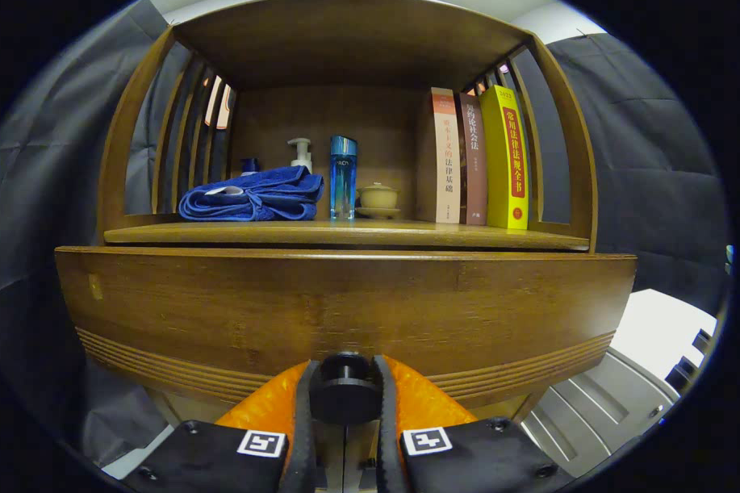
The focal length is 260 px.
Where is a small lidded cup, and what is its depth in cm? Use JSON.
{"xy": [378, 198], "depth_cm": 50.1}
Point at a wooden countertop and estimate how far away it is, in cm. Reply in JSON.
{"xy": [545, 240], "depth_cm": 22.1}
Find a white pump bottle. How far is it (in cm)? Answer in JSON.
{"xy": [302, 152], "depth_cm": 52.8}
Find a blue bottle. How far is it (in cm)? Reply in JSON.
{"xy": [343, 177], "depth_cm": 52.2}
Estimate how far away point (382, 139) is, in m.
0.561
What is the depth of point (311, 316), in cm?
15.5
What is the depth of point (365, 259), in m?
0.149
